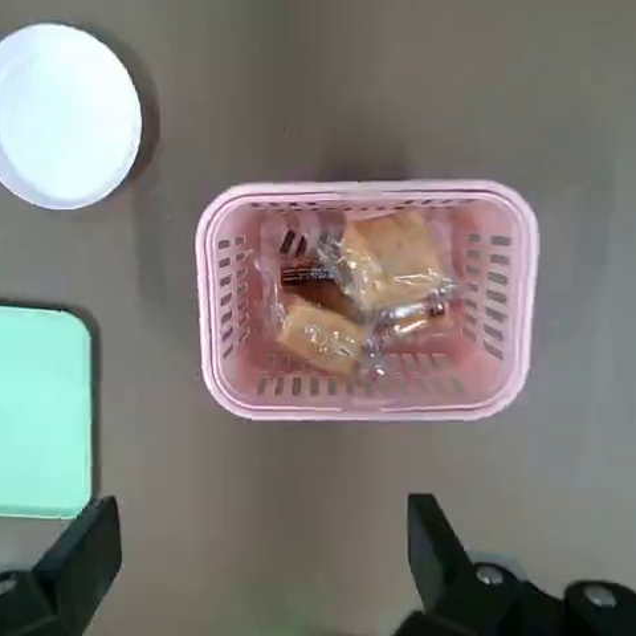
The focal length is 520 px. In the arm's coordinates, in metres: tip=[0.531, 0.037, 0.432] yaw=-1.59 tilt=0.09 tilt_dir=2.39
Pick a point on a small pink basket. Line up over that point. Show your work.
Small pink basket: at (363, 302)
Going straight down, the gripper lands at: (308, 318)
Offset right in the image ≈ 0.048 m
Offset up in the image ≈ 0.015 m
Image right, in the arm's axes = (cos(yaw), sin(yaw)) = (cos(-1.59), sin(-1.59)) = (-0.019, -1.000)
Image up, in the arm's axes = (-sin(yaw), cos(yaw)) = (1.000, -0.019)
Move = offset right × image right + offset up × image up = 0.048 × (-0.019, -1.000) + 0.015 × (1.000, -0.019) = (0.014, -0.048) m
Goal = tip + move = (0.531, 0.037) + (0.014, -0.048) = (0.545, -0.011) m
Length of the move = √(0.014² + (-0.048)²) = 0.050 m
Lined up already (within 0.02 m)? 0.050 ≥ 0.02, so no
